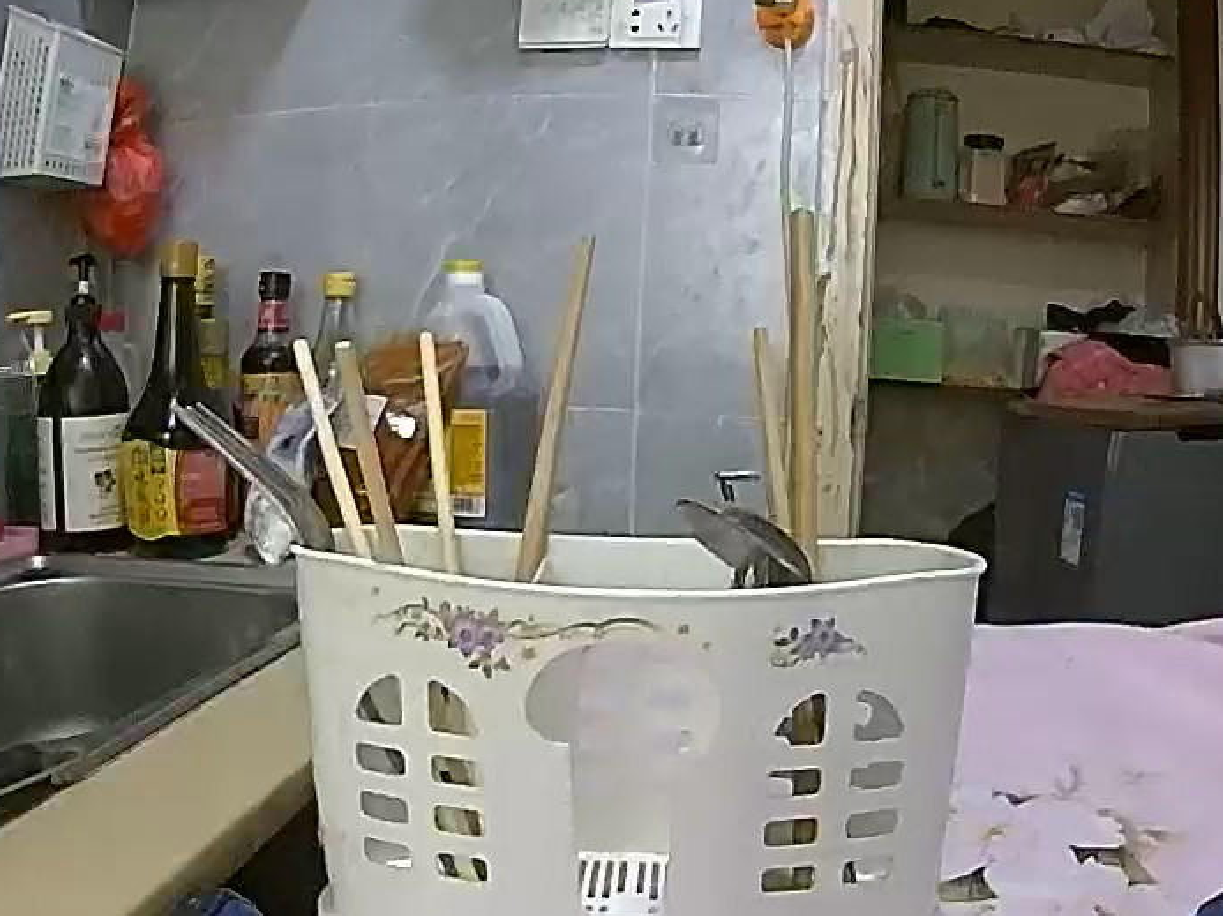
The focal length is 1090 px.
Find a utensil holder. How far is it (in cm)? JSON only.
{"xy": [641, 777], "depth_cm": 26.7}
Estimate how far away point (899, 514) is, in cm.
229.9
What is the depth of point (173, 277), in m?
0.803
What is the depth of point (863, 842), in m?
0.281
